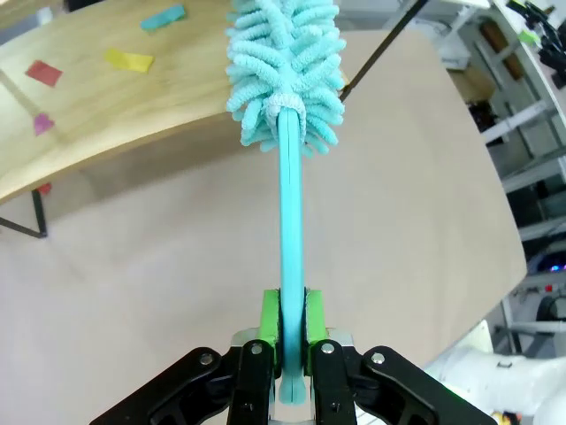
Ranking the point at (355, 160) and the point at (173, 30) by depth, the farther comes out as the point at (355, 160).
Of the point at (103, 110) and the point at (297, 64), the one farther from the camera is the point at (103, 110).
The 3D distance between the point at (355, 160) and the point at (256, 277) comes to 9.4 inches.
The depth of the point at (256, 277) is 16.4 inches.
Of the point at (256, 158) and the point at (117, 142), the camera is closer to the point at (117, 142).
